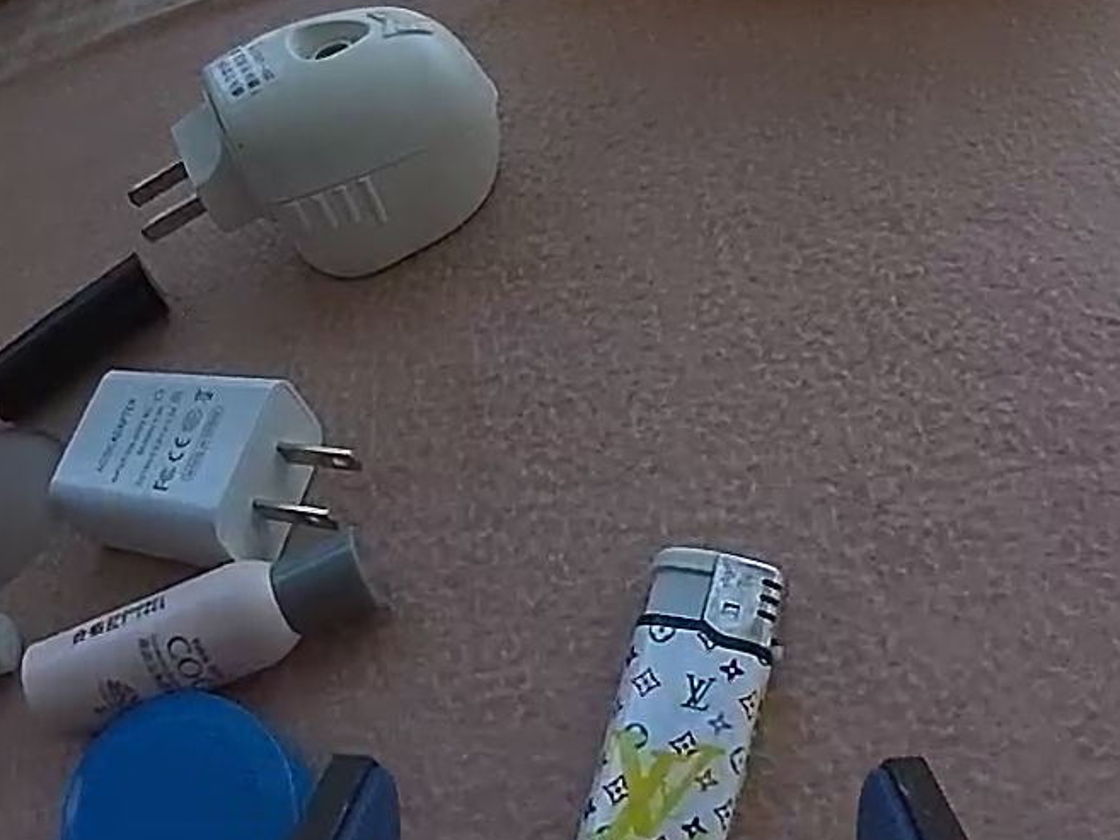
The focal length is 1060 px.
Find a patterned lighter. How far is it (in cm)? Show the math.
Position in the image: (663, 799)
Opposite edges: (591, 779), (734, 818)
Size in the image = √((734 − 591)² + (818 − 779)²) = 148 px
True size ≈ 2.3 cm
Depth = focal length × true size ÷ size in the image = 1060 × 2.3 ÷ 148 = 16.5 cm
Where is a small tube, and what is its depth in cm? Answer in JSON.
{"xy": [186, 646], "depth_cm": 17.4}
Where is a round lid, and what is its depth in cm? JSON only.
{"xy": [178, 816], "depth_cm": 16.2}
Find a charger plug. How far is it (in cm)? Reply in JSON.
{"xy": [195, 462], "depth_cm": 18.7}
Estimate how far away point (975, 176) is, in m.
0.222
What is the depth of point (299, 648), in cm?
19.0
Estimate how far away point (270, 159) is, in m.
0.200
